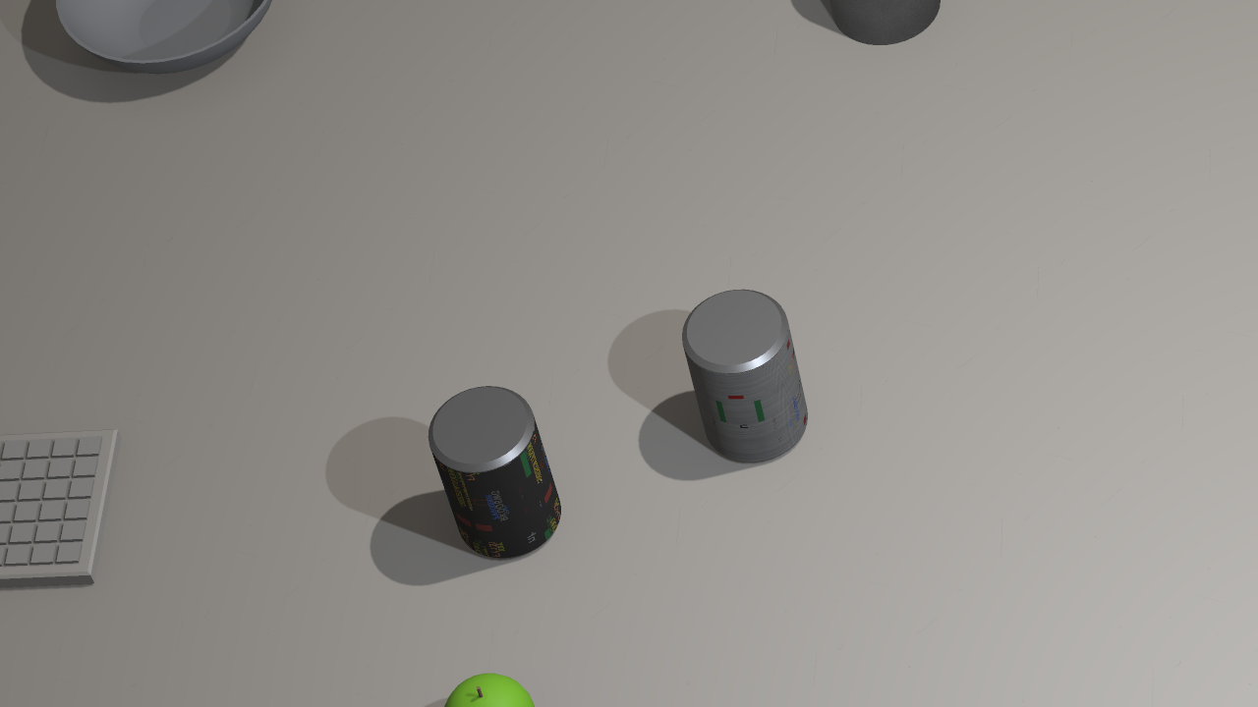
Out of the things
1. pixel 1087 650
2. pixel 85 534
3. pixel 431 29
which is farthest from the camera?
pixel 431 29

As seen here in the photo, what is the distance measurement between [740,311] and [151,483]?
0.460 m

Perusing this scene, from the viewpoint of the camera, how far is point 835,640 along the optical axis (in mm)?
2663

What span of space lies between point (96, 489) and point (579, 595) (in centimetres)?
37.4

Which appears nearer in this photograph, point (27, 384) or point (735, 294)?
point (735, 294)

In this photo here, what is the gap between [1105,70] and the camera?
2942 mm

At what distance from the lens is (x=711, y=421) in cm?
274.6

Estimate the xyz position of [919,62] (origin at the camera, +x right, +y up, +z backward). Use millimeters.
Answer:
(220, 221, -2978)

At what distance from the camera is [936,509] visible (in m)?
2.717

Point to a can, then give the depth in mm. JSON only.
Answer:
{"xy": [494, 471], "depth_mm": 2671}

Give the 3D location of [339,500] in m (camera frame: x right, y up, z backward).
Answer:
(-0.207, -0.105, -2.810)

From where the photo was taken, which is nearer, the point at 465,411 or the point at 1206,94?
the point at 465,411

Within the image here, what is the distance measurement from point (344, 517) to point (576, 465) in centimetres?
16.9

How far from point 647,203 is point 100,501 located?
0.462 metres

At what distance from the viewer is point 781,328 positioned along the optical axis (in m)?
2.698

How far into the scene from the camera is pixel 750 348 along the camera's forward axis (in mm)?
2691

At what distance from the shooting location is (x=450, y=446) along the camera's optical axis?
105.58 inches

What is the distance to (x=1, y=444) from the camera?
2.875 metres
